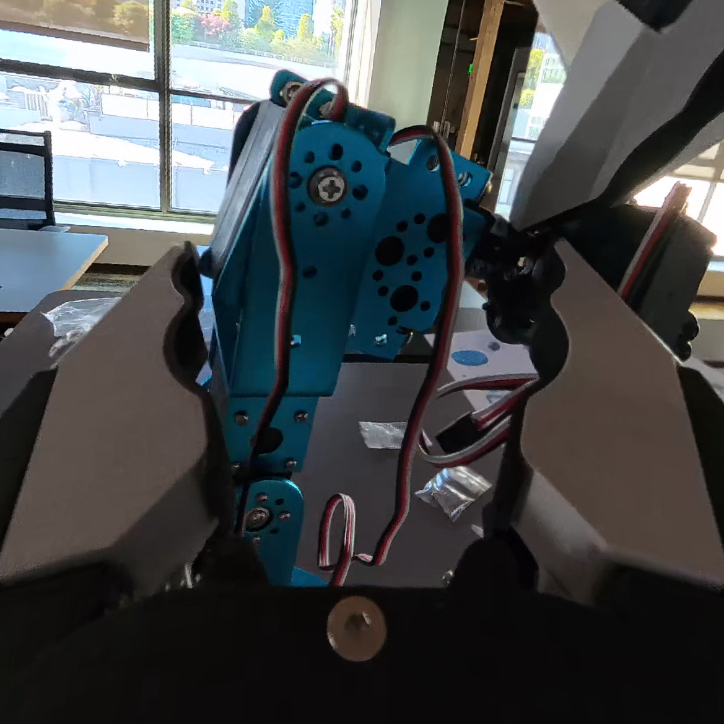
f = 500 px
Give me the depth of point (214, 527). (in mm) 82mm.
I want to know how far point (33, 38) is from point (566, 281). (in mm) Roughly 3820mm in a straight line.
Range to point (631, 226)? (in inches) 5.0in.
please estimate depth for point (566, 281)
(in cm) The depth is 10.7cm.
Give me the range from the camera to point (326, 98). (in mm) Somewhere near 96mm.
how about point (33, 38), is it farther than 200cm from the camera Yes
